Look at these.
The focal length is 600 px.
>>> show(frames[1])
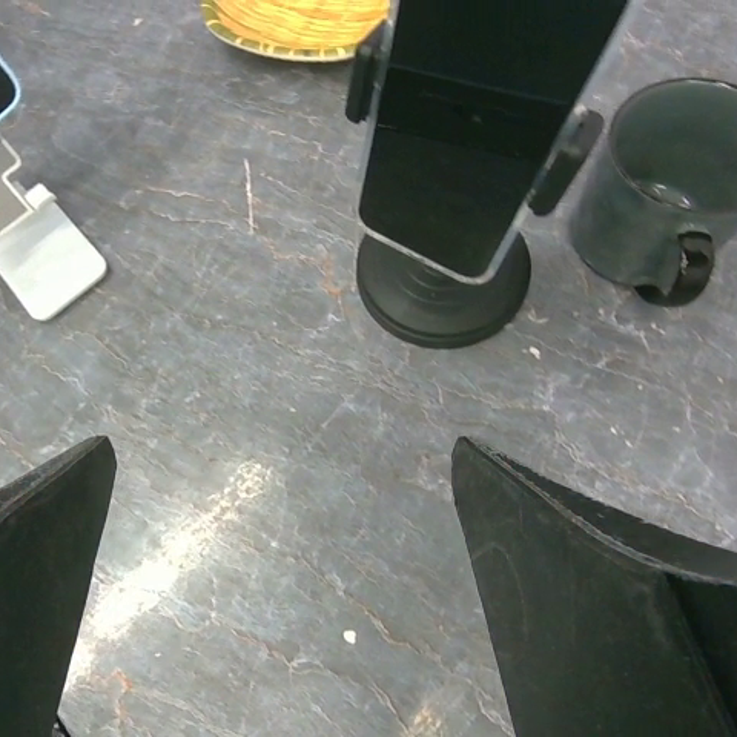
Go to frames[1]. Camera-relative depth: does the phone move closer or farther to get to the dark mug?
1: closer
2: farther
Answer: 2
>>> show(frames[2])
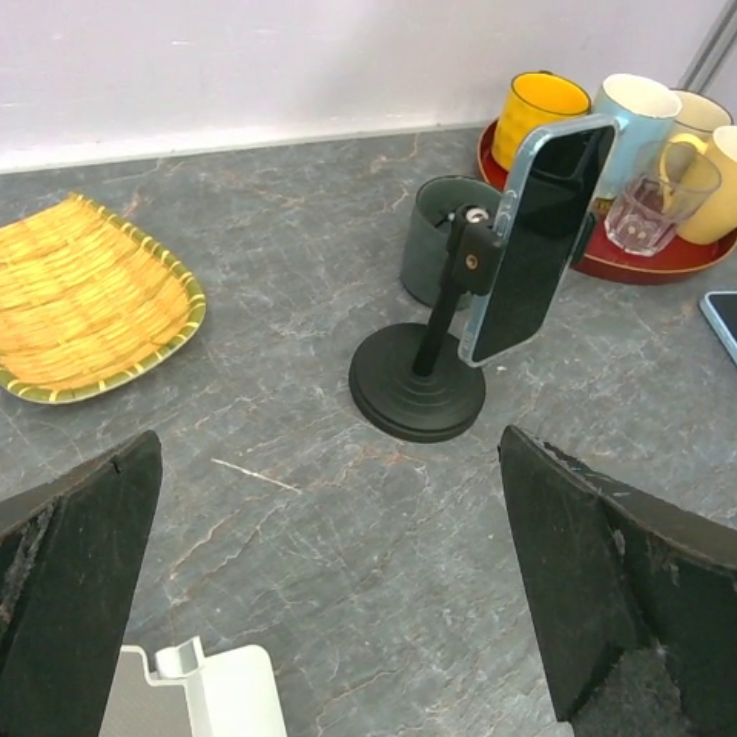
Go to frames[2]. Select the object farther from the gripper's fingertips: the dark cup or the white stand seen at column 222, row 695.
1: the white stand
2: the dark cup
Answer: 2
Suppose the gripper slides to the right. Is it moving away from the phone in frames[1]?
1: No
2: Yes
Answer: 1
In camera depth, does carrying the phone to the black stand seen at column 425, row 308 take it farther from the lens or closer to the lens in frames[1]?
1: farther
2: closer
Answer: 1
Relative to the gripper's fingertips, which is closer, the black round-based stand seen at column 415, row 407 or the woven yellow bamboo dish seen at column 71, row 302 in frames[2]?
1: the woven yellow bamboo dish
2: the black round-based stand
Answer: 2
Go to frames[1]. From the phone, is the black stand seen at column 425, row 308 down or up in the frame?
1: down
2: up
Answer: 1
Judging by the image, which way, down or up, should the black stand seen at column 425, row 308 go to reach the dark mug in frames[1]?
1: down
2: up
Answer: 2
